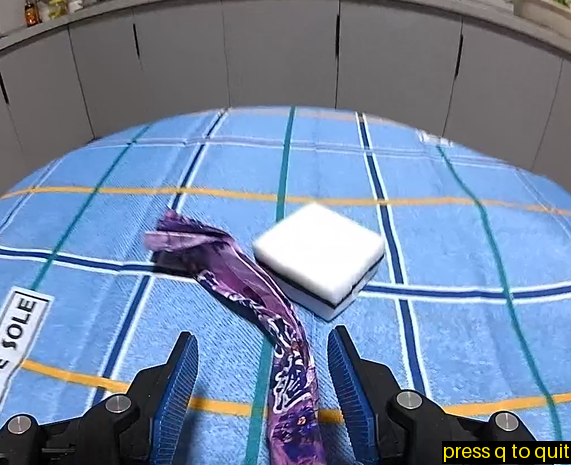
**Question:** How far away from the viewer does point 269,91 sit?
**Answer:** 126.0 centimetres

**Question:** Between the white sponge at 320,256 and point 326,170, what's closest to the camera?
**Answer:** The white sponge at 320,256

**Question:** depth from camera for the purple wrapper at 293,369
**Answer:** 13.2 centimetres

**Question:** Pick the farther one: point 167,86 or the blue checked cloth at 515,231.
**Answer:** Point 167,86

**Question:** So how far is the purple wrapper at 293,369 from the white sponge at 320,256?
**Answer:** 6.7 centimetres

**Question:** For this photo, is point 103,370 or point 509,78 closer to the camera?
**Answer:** Point 103,370

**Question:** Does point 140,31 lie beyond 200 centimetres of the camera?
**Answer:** No

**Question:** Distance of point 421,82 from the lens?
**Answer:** 108.2 centimetres

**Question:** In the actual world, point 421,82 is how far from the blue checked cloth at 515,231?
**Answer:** 106.0 centimetres

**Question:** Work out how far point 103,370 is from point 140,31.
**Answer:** 145.7 centimetres

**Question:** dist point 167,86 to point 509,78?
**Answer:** 136.3 centimetres

